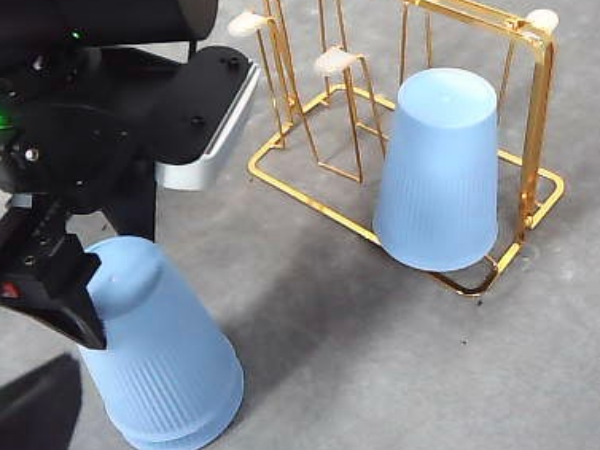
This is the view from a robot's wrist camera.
Between pixel [412, 296] and pixel [374, 99], the object deeper in the scene is pixel [374, 99].
The depth at pixel [70, 350] is 0.513 m.
From the camera's viewpoint, the farther of pixel [503, 444] and pixel [581, 155] is pixel [581, 155].
The distance between the camera and pixel [440, 77] comes out to 0.402 m.
The distance between the lens and pixel [81, 328] is 0.337 m.
